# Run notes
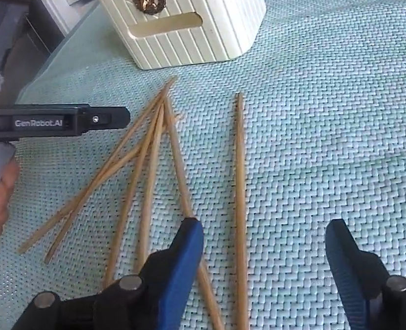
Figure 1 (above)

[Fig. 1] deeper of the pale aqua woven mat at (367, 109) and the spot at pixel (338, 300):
The pale aqua woven mat at (367, 109).
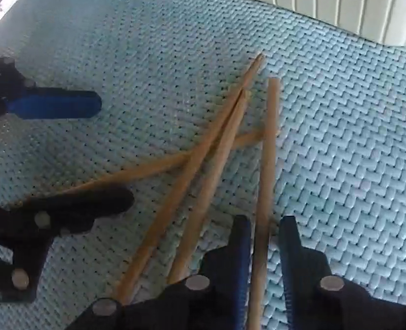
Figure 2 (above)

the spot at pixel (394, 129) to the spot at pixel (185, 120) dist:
108 mm.
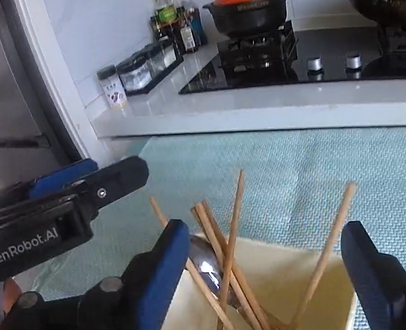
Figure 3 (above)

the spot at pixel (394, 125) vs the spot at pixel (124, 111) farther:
The spot at pixel (124, 111).
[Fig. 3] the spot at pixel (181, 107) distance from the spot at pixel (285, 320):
527 mm.
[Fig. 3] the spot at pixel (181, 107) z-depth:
689 mm.
